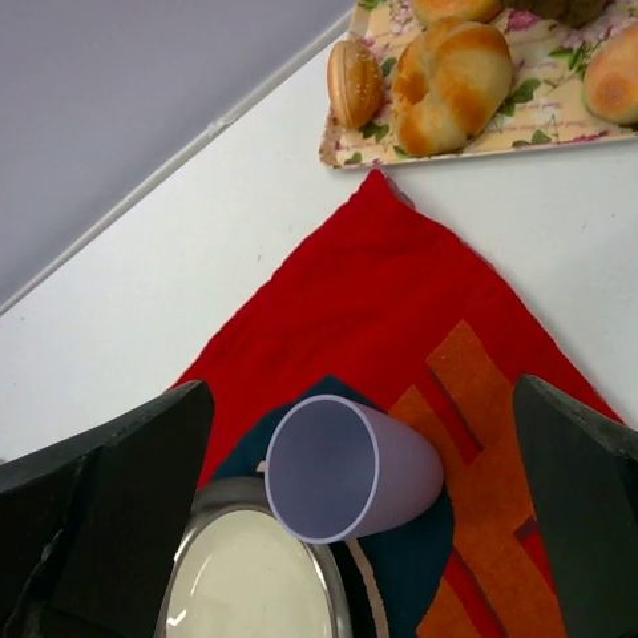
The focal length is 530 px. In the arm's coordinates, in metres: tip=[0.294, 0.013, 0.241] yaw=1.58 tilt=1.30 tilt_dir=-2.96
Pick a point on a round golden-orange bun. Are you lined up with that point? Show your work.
Round golden-orange bun: pixel (355, 79)
Spot straight below the gripper: (564, 460)
Gap right in the image ≈ -0.114 m
Gap up in the image ≈ 0.318 m
Image right, in the arm's axes = (cos(yaw), sin(yaw)) = (cos(1.58), sin(1.58)) = (-0.009, 1.000)
Image up, in the arm's axes = (-sin(yaw), cos(yaw)) = (-1.000, -0.009)
Move = gap right × image right + gap up × image up = -0.114 × (-0.009, 1.000) + 0.318 × (-1.000, -0.009) = (-0.317, -0.117) m
Goal = tip + move = (0.294, 0.013) + (-0.317, -0.117) = (-0.023, -0.104) m
Distance to move = √((-0.317)² + (-0.117)²) = 0.338 m
Lined up (within 0.02 m)? 0.338 ≥ 0.02, so no
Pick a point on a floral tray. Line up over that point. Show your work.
Floral tray: pixel (541, 116)
Spot straight below the gripper: (564, 460)
Gap right in the image ≈ 0.020 m (measured in the arm's xy plane; from this camera angle, the point appears left of the landing spot)
Gap up in the image ≈ 0.245 m
Image right, in the arm's axes = (cos(yaw), sin(yaw)) = (cos(1.58), sin(1.58)) = (-0.009, 1.000)
Image up, in the arm's axes = (-sin(yaw), cos(yaw)) = (-1.000, -0.009)
Move = gap right × image right + gap up × image up = 0.020 × (-0.009, 1.000) + 0.245 × (-1.000, -0.009) = (-0.245, 0.018) m
Goal = tip + move = (0.294, 0.013) + (-0.245, 0.018) = (0.049, 0.031) m
Distance to move = √((-0.245)² + 0.018²) = 0.246 m
Already lined up (within 0.02 m)? 0.246 ≥ 0.02, so no
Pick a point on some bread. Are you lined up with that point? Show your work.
Bread: pixel (455, 69)
Spot straight below the gripper: (564, 460)
Gap right in the image ≈ -0.024 m
Gap up in the image ≈ 0.274 m
Image right, in the arm's axes = (cos(yaw), sin(yaw)) = (cos(1.58), sin(1.58)) = (-0.009, 1.000)
Image up, in the arm's axes = (-sin(yaw), cos(yaw)) = (-1.000, -0.009)
Move = gap right × image right + gap up × image up = -0.024 × (-0.009, 1.000) + 0.274 × (-1.000, -0.009) = (-0.274, -0.026) m
Goal = tip + move = (0.294, 0.013) + (-0.274, -0.026) = (0.020, -0.013) m
Distance to move = √((-0.274)² + (-0.026)²) = 0.275 m
Lined up (within 0.02 m)? 0.275 ≥ 0.02, so no
